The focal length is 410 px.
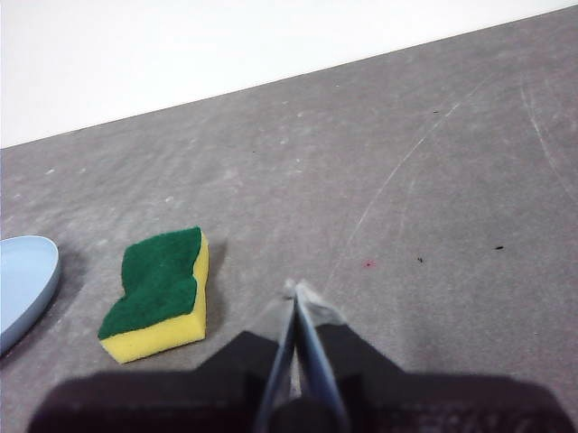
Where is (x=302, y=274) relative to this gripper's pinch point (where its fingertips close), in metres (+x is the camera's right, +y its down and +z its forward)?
(0.005, 0.020, 0.179)

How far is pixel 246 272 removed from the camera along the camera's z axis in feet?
1.088

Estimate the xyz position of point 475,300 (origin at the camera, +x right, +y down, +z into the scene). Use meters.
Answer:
(0.111, 0.053, 0.253)

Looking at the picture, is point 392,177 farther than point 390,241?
Yes

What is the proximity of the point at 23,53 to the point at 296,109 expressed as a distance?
21.40 inches

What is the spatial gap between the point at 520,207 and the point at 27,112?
2.934 feet

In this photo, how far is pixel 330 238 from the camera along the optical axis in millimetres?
338

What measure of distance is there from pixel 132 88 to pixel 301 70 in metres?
0.323

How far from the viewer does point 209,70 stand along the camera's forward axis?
0.745 meters

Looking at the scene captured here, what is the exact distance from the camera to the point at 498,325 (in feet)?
0.774

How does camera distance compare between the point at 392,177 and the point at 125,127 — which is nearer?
the point at 392,177

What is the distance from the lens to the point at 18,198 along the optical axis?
600mm

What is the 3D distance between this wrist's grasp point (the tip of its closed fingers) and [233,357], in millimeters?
52

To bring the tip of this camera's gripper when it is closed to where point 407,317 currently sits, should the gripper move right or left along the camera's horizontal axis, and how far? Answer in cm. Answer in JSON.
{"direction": "right", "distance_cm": 7.0}

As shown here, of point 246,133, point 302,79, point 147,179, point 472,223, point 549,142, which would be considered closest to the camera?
point 472,223

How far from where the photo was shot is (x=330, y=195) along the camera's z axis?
391mm

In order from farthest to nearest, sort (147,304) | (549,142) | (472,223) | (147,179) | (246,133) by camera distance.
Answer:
(246,133)
(147,179)
(549,142)
(472,223)
(147,304)

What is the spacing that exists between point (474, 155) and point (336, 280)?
189 millimetres

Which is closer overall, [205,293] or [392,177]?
[205,293]

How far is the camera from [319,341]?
0.300 ft

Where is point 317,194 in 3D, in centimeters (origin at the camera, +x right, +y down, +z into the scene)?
(2.1, -2.1, 39.7)

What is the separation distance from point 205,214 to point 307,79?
0.380 m

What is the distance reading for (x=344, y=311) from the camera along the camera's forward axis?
0.273 metres

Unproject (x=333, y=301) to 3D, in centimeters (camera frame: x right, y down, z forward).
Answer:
(2.6, 6.0, 28.2)

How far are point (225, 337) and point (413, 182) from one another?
213 millimetres

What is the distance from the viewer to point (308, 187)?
413mm

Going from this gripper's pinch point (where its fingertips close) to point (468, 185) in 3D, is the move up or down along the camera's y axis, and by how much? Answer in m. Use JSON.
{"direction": "up", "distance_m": 0.051}
